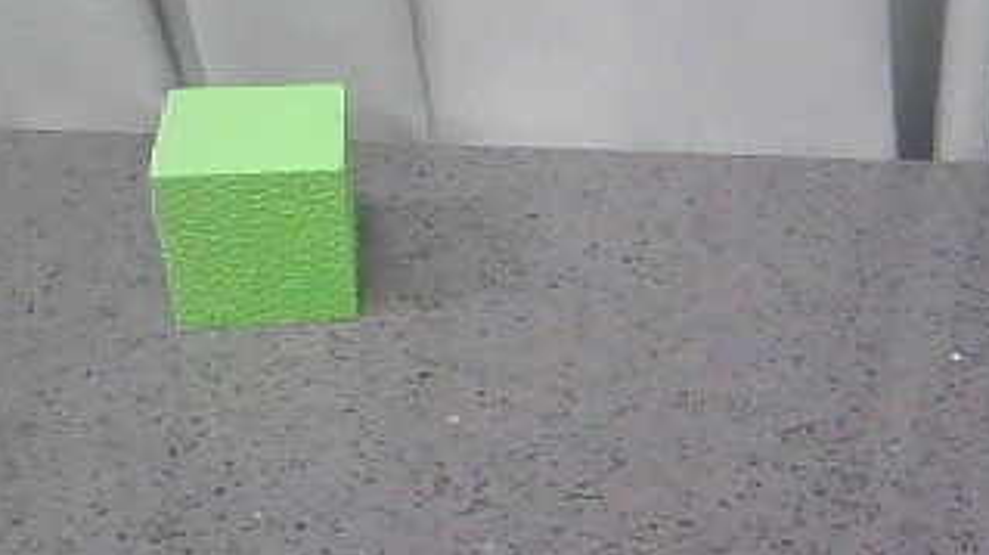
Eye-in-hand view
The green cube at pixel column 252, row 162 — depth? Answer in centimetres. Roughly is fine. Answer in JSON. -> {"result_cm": 50}
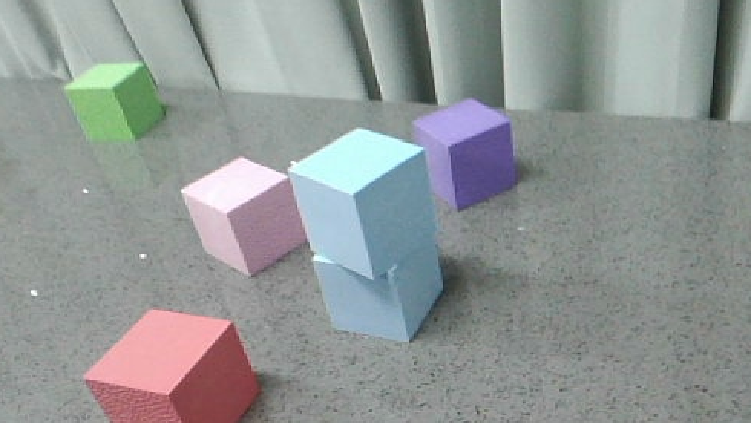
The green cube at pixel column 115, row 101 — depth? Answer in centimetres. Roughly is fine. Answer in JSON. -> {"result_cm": 78}
